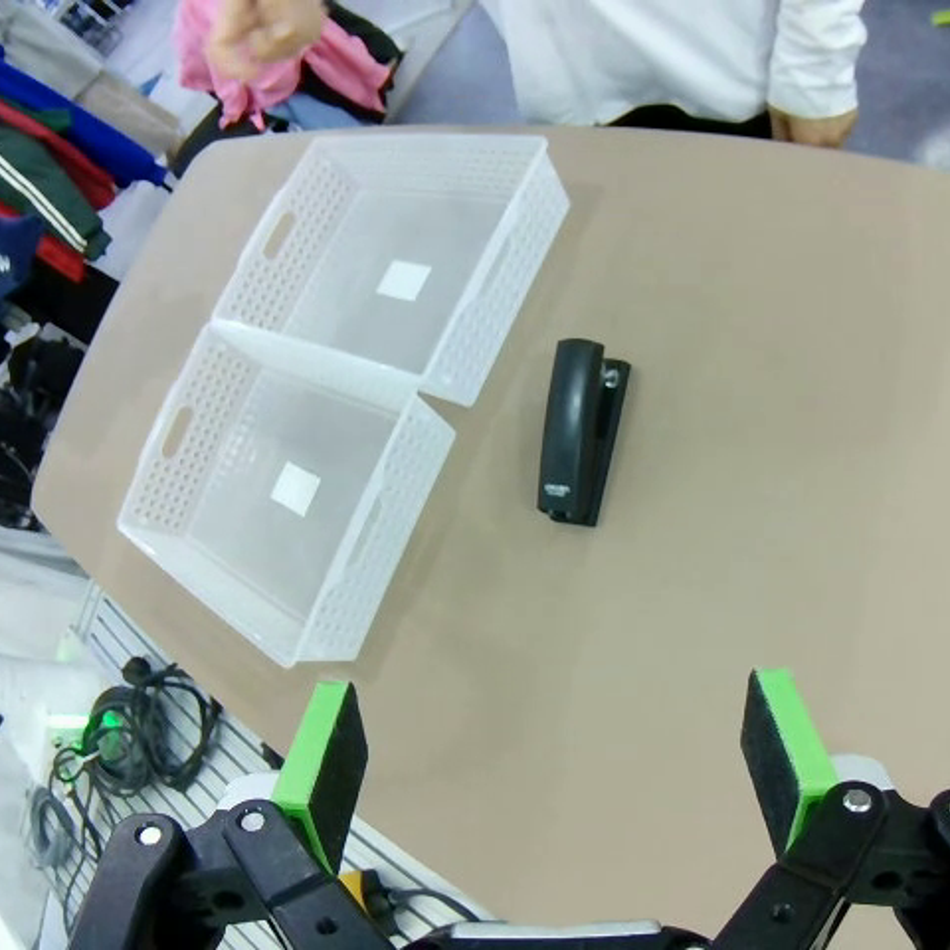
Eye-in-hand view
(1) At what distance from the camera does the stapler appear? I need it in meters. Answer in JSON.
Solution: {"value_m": 0.447}
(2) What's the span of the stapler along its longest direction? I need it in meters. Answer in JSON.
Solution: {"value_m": 0.114}
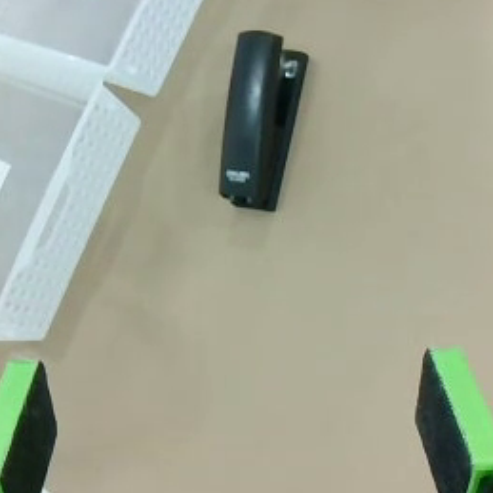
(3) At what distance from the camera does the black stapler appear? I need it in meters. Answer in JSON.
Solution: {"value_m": 0.447}
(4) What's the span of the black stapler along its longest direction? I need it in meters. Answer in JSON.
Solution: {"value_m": 0.114}
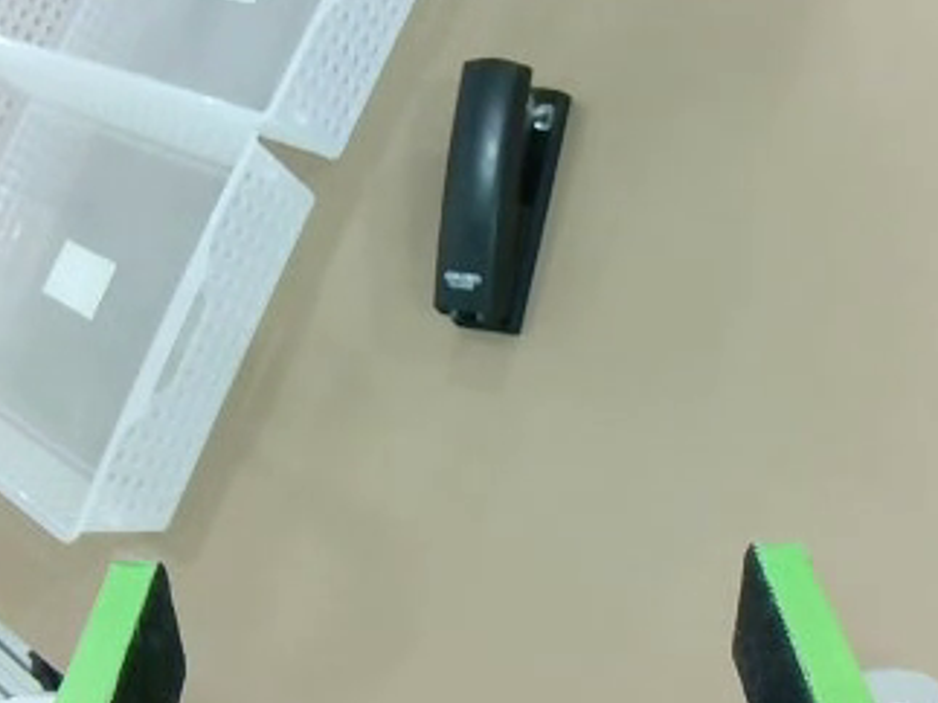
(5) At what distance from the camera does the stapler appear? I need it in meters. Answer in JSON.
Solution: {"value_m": 0.447}
